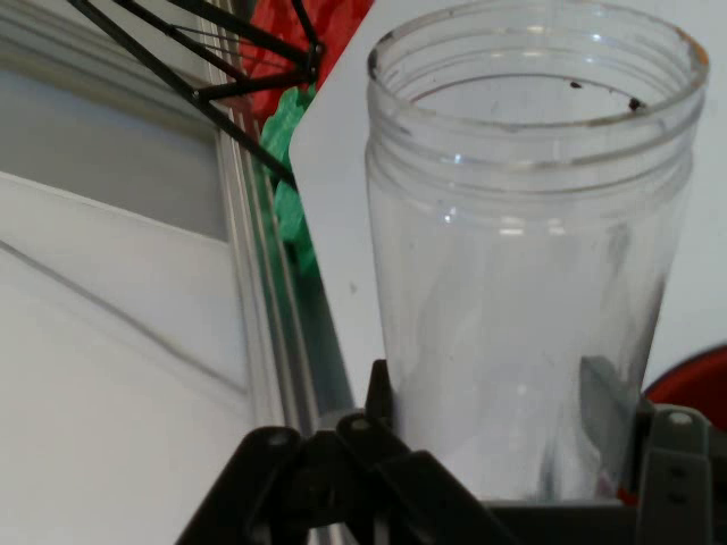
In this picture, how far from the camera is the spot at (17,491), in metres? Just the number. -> 0.598
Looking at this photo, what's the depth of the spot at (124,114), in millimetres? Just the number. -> 1084
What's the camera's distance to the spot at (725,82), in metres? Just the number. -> 0.401
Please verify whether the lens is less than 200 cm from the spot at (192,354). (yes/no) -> yes
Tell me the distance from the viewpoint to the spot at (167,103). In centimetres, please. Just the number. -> 112.9
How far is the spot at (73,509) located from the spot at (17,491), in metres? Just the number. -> 0.049
